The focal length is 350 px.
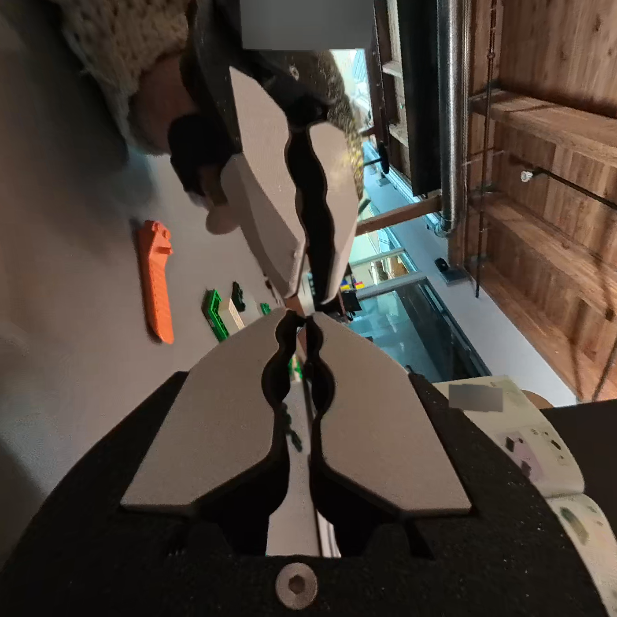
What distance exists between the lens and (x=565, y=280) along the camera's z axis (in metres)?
3.720

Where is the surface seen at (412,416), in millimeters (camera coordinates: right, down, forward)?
(24, 26, 80)

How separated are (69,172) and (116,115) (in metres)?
0.066

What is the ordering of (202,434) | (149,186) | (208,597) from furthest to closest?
(149,186) → (202,434) → (208,597)

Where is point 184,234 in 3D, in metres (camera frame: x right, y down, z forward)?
(-0.096, -0.053, 0.276)

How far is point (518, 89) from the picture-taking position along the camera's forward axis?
4.353 m

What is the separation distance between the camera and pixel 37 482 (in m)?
0.096

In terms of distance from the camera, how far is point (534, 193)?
14.715 feet

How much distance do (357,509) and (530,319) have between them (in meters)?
5.698

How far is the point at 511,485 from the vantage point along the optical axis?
65mm

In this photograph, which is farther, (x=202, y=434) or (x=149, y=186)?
(x=149, y=186)

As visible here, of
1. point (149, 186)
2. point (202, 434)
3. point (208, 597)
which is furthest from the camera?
point (149, 186)

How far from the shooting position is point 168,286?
0.220 m

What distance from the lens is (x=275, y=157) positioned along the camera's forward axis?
0.148 metres

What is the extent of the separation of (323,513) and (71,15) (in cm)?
23.6

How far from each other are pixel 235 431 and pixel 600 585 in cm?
53.2

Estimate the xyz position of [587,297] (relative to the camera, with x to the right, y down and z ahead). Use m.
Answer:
(2.609, -0.060, 3.427)

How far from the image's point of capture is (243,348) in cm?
10.2

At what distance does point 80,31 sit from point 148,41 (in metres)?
0.031

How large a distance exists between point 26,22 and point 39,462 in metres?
0.188

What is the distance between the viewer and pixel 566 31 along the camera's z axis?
3.513 meters

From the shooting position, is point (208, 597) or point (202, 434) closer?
point (208, 597)
